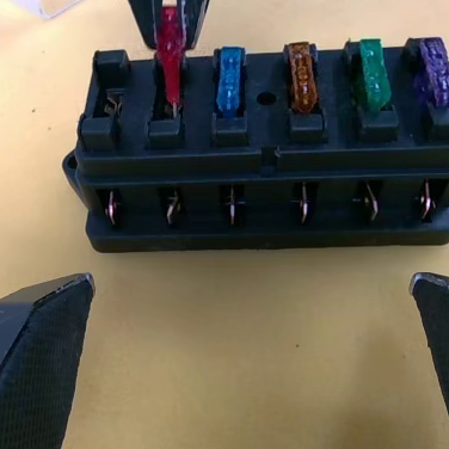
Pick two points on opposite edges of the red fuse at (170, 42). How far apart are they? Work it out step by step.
Physical size: about 2.1 cm
Endpoints: (170, 6), (170, 105)
Size in the image = 105 - 6 = 99 px
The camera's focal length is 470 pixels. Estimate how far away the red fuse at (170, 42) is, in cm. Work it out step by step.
Distance = focal length * physical size / size in the image = 470 * 2.1 / 99 = 10.0 cm
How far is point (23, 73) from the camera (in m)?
0.172
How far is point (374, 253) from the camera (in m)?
0.120
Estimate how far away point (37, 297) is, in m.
0.079
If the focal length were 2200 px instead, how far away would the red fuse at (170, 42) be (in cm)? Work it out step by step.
Distance = focal length * physical size / size in the image = 2200 * 2.1 / 99 = 46.7 cm
